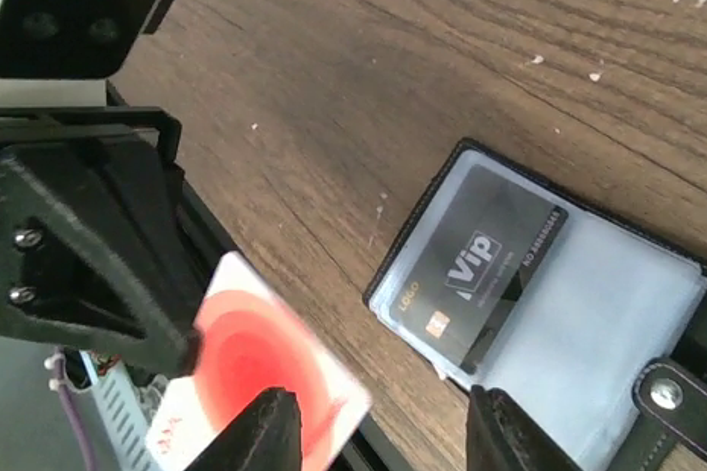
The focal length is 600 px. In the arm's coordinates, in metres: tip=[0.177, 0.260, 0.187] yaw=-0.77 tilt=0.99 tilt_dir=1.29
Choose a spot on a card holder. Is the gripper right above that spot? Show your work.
Card holder: pixel (692, 417)
Spot straight below the gripper: (641, 440)
Offset right in the picture ~ 0.020 m
Offset up in the picture ~ 0.007 m
Picture right, in the arm's axes = (cos(yaw), sin(yaw)) = (cos(-0.77), sin(-0.77)) = (0.718, -0.696)
Picture up, in the arm's axes = (-sin(yaw), cos(yaw)) = (0.696, 0.718)
Move = offset right * picture right + offset up * picture up = 0.020 * (0.718, -0.696) + 0.007 * (0.696, 0.718) = (0.019, -0.009) m
New position = tip + move = (0.177, 0.260) + (0.019, -0.009) = (0.196, 0.251) m
Length of the move = sqrt(0.019**2 + (-0.009)**2) = 0.021 m
Lined up (within 0.02 m)? 0.021 >= 0.02, so no
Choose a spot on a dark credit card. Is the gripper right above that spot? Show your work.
Dark credit card: pixel (493, 237)
Spot straight below the gripper: (641, 440)
Offset right in the picture ~ -0.052 m
Offset up in the picture ~ 0.088 m
Picture right, in the arm's axes = (cos(yaw), sin(yaw)) = (cos(-0.77), sin(-0.77)) = (0.718, -0.696)
Picture up, in the arm's axes = (-sin(yaw), cos(yaw)) = (0.696, 0.718)
Move = offset right * picture right + offset up * picture up = -0.052 * (0.718, -0.696) + 0.088 * (0.696, 0.718) = (0.024, 0.099) m
New position = tip + move = (0.177, 0.260) + (0.024, 0.099) = (0.201, 0.359) m
Length of the move = sqrt(0.024**2 + 0.099**2) = 0.102 m
Lined up (within 0.02 m)? 0.102 >= 0.02, so no
